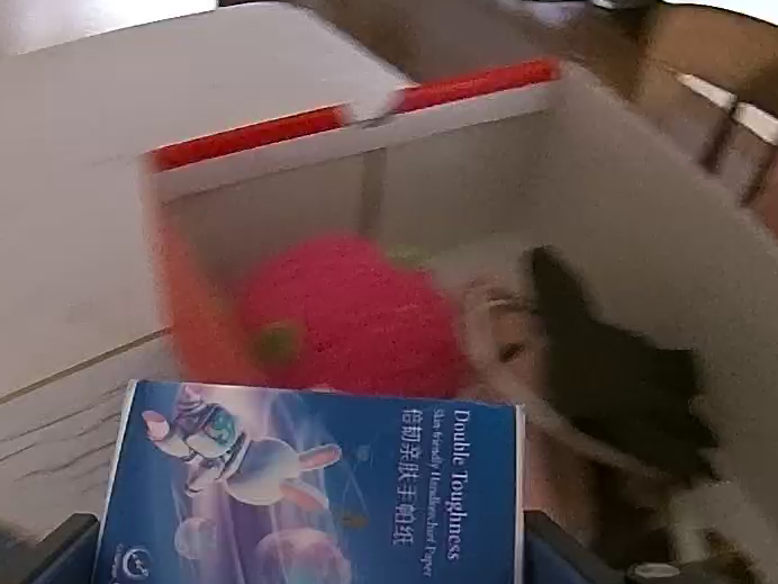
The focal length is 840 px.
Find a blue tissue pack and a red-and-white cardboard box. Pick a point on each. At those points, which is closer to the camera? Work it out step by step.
Blue tissue pack: pixel (287, 535), depth ≈ 13.4 cm
Red-and-white cardboard box: pixel (492, 164), depth ≈ 40.5 cm
Depths: 13.4 < 40.5
Closer: blue tissue pack
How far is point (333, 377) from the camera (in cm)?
27.9
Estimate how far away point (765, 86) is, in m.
0.61
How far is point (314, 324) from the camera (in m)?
0.28
